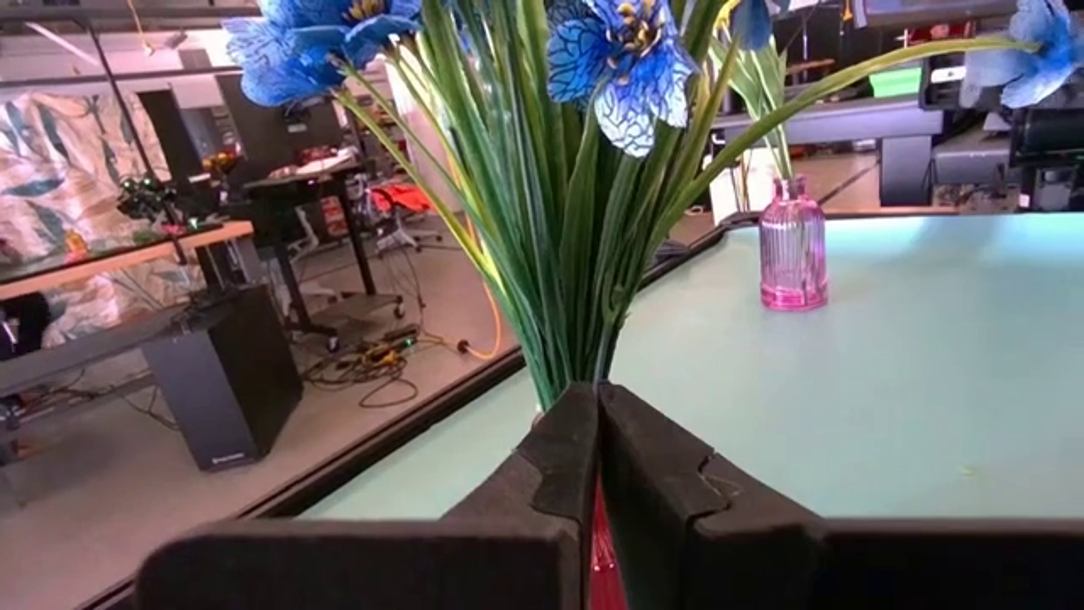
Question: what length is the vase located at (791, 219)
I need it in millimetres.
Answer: approximately 128 mm

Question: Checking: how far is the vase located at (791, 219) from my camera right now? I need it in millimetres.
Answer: approximately 528 mm

